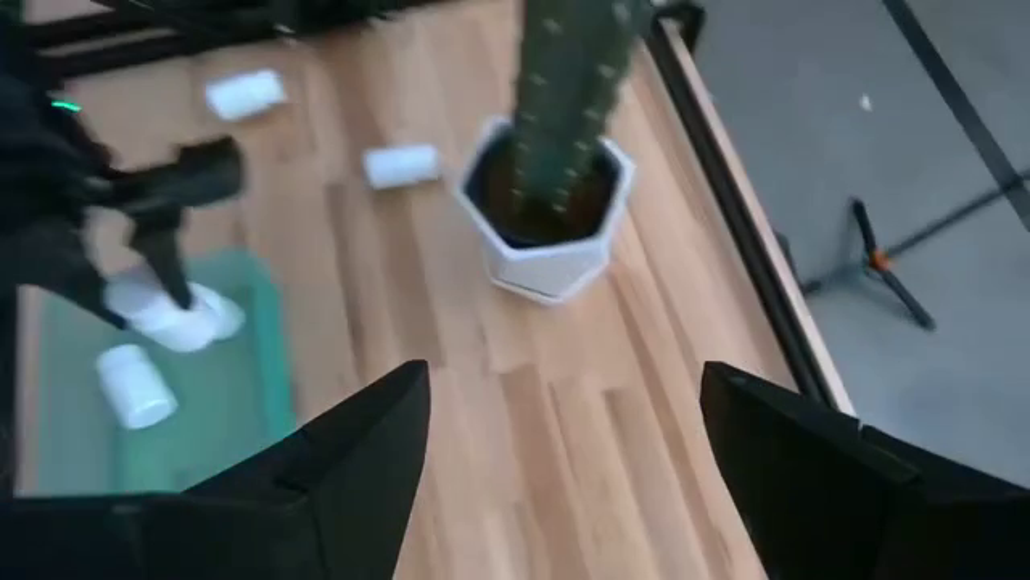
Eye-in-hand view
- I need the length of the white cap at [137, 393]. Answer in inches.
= 3.0
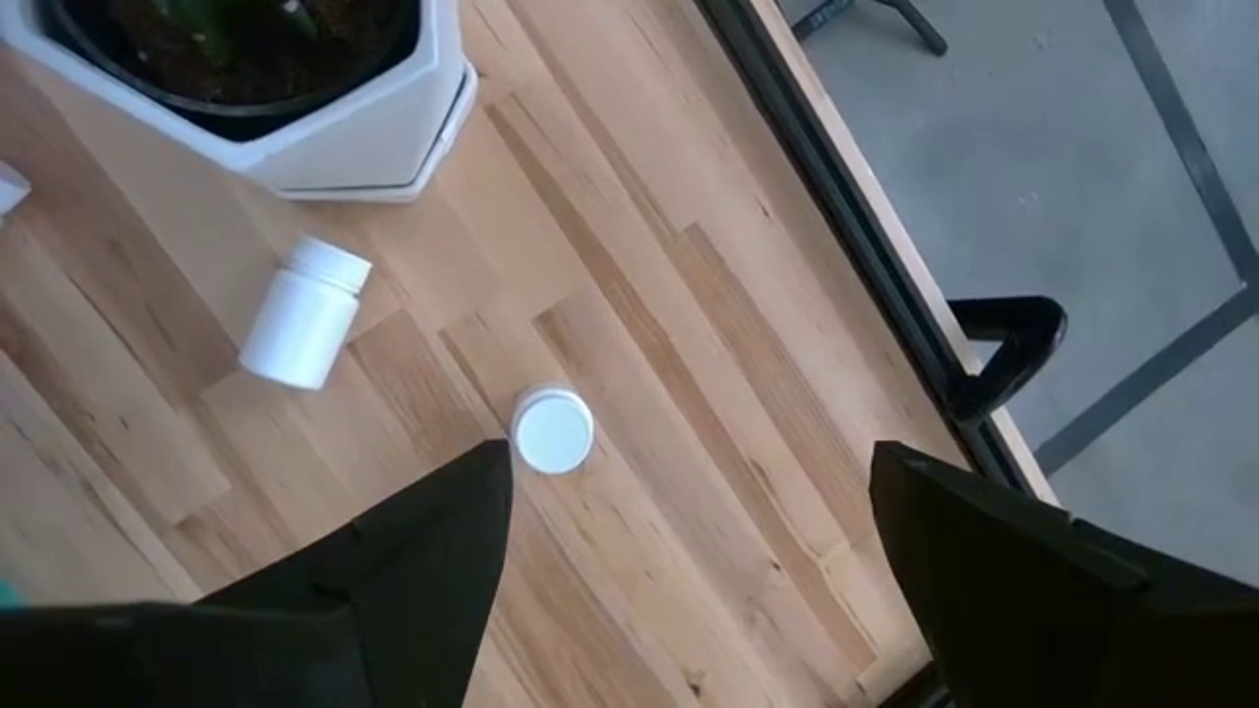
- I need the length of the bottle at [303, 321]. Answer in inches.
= 2.7
